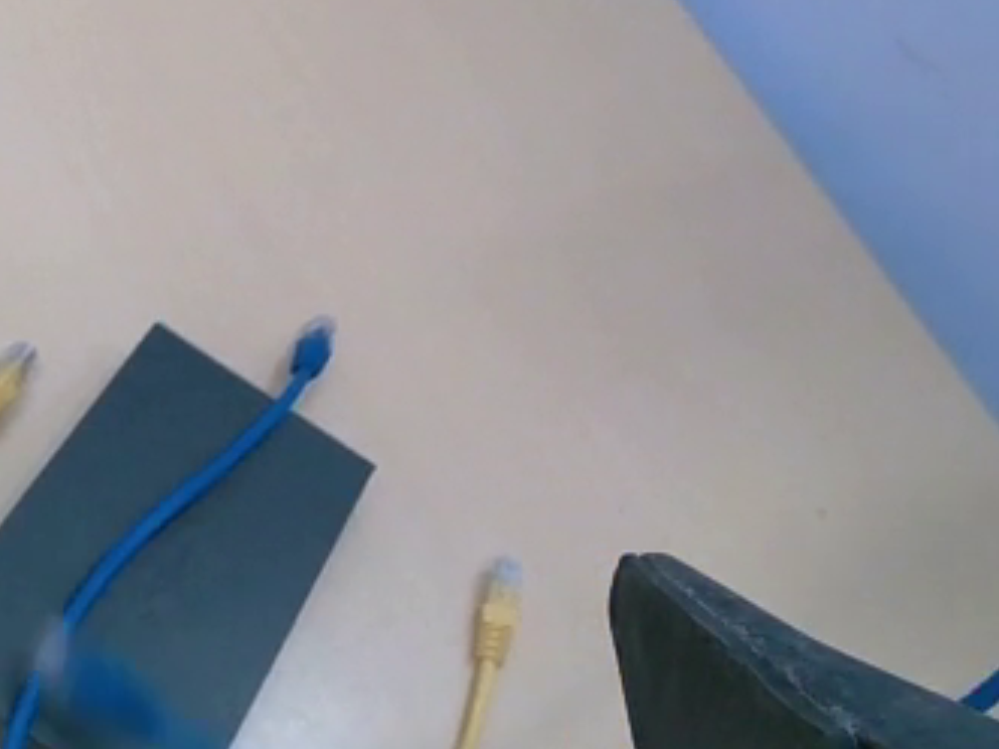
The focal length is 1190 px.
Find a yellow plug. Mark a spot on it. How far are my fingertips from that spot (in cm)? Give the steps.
Where the fingertips would meet: pixel (291, 575), depth ≈ 14.9 cm
Yellow plug: pixel (499, 608), depth ≈ 45.6 cm
Forward = object depth - fingertip depth = 45.6 - 14.9 = 30.7 cm
Right of the fingertips ≈ 6.8 cm
Down from the fingertips ≈ 4.6 cm
Total distance = √(forward² + right² + down²) = √(30.7² + 6.8² + 4.6²) = 31.8 cm
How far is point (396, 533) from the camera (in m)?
0.466
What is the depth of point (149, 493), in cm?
39.9
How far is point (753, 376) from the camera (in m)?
0.610
